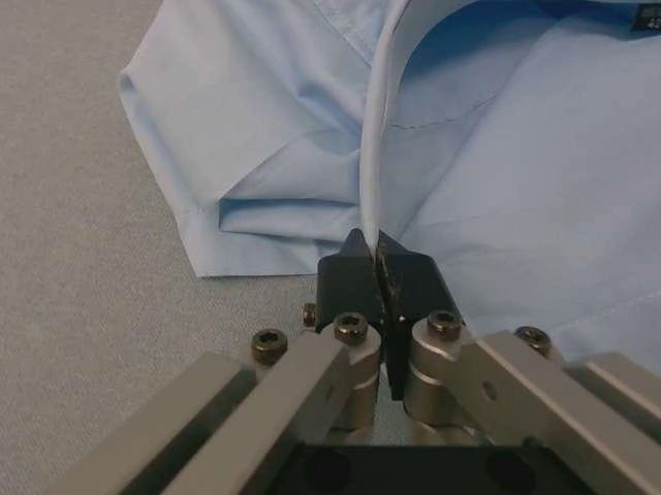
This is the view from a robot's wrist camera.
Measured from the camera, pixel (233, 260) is 6.6 in away.
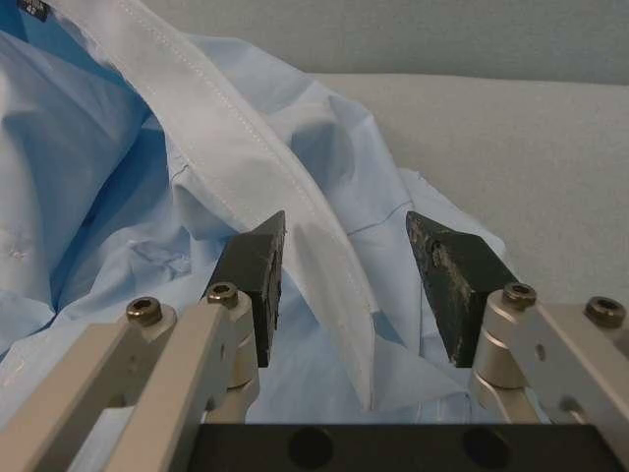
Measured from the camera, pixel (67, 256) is 6.6 in away.
